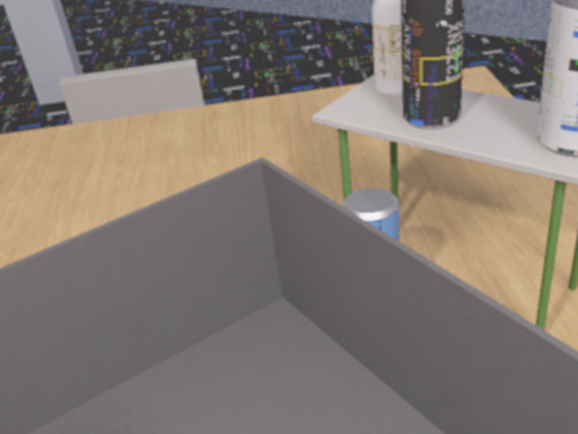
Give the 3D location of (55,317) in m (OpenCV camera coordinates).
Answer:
(-0.199, 0.086, 0.580)

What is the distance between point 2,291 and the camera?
0.543 m

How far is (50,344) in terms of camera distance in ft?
1.926

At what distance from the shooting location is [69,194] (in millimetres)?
987

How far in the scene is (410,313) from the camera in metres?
0.523

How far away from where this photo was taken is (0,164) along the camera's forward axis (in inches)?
43.10

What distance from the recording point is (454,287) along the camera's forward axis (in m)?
0.462

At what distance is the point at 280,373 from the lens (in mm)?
634

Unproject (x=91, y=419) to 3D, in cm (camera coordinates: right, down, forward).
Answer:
(-18.2, 18.6, 61.6)

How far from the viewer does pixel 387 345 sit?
1.886ft

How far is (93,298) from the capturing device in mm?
595

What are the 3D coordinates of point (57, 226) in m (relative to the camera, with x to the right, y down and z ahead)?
(-0.310, 0.014, 0.915)
